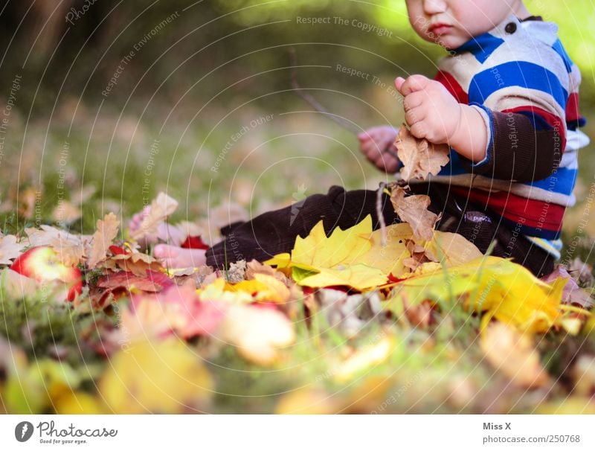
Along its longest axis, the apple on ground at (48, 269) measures 2.7 inches.
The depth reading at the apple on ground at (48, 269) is 41.5 inches.
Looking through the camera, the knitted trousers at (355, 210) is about 45.7 inches away.
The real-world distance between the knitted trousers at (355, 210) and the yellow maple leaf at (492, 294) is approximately 9.8 inches.
